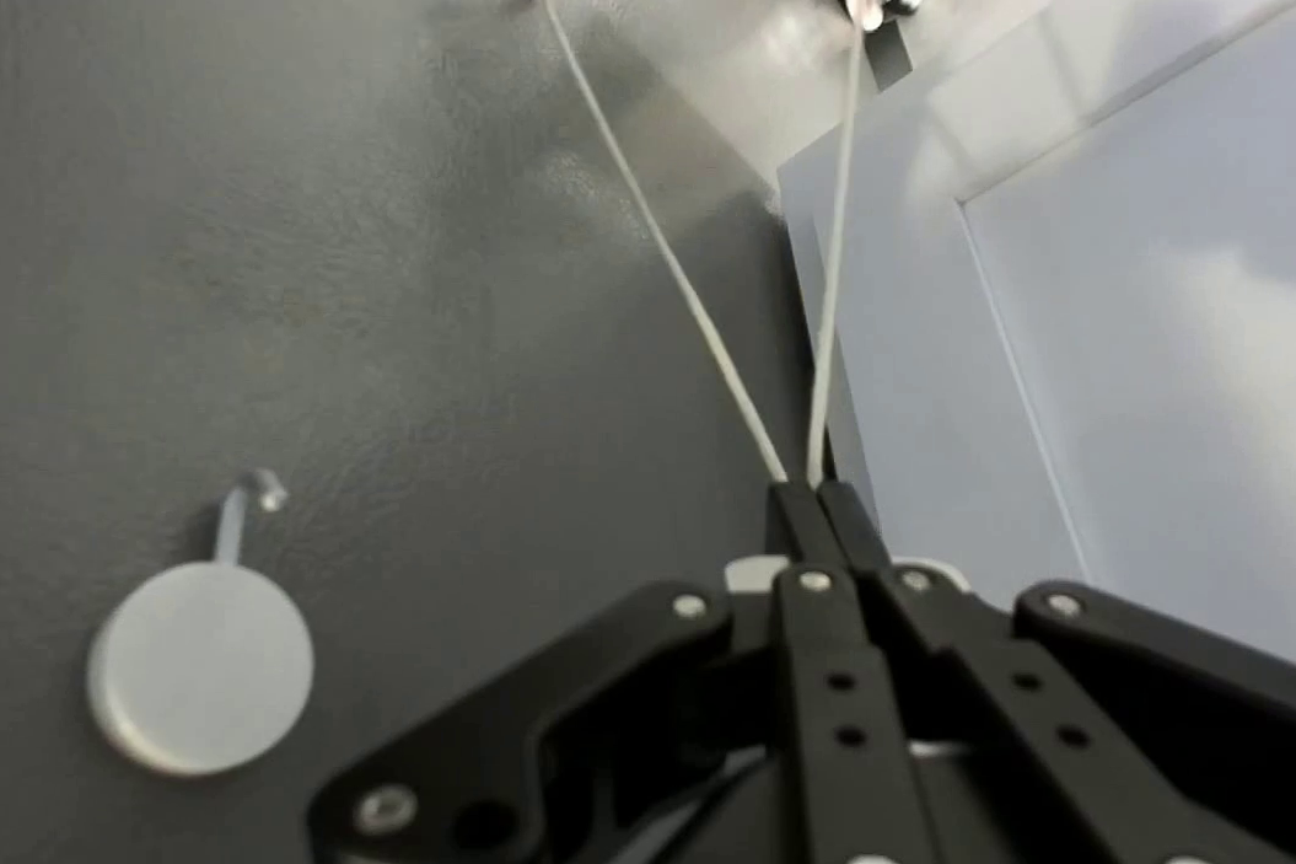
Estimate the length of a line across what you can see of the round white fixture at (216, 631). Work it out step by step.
True size ≈ 3.3 cm
Opposite edges: (158, 574), (301, 714)
Apparent size = √((301 - 158)² + (714 - 574)²) = 200 px
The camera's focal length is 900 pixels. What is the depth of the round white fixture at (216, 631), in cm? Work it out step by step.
Distance from the camera = focal length × true size / apparent size = 900 × 3.3 / 200 = 14.8 cm
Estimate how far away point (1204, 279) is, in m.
0.258
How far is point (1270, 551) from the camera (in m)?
0.226
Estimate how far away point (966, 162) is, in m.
0.333
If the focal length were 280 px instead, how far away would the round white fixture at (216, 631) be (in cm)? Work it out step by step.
Distance from the camera = focal length × true size / apparent size = 280 × 3.3 / 200 = 4.6 cm
